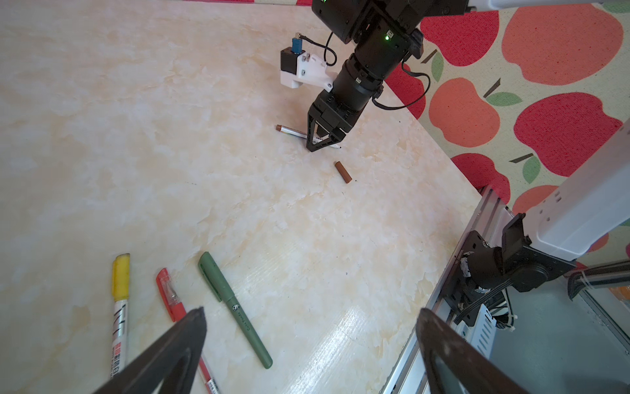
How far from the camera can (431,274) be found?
15.65 inches

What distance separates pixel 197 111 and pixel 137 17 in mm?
208

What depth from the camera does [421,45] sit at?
0.880 feet

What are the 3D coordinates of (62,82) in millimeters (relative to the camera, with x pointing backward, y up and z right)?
(-288, 134, -323)

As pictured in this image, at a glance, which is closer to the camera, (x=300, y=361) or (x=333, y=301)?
(x=300, y=361)

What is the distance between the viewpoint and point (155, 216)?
26.4 cm

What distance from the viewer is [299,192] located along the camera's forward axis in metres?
0.361

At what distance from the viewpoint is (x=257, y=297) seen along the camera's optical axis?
27.0 centimetres

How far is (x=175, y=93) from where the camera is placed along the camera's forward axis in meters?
0.348

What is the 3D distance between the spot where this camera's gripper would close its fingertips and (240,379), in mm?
203

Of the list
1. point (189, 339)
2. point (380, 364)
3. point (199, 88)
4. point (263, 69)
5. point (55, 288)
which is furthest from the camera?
point (263, 69)

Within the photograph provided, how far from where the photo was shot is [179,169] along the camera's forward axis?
29.9 cm

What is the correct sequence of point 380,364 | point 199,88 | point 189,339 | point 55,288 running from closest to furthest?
point 189,339
point 55,288
point 380,364
point 199,88

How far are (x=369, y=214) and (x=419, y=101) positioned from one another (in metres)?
0.456

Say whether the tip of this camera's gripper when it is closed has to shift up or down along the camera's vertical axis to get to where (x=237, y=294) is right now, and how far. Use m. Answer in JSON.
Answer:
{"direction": "down", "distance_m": 0.062}

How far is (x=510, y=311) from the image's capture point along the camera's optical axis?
426mm

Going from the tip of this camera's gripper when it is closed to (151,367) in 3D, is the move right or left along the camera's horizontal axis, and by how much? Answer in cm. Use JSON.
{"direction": "left", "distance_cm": 4.6}

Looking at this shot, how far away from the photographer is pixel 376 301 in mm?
331

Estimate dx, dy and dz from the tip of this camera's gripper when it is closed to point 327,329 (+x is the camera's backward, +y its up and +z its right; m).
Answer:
(-0.193, -0.115, 0.024)

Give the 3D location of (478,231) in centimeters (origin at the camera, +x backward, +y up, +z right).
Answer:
(-51.3, -8.4, 39.1)

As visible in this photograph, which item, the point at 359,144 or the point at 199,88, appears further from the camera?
the point at 359,144

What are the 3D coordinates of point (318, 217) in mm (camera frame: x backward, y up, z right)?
(-353, -38, 13)

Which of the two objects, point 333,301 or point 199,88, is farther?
point 199,88

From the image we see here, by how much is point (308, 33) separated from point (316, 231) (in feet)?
1.689

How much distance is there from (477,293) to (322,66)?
464mm

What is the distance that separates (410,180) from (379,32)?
1.028 ft

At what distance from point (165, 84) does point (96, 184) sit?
0.177m
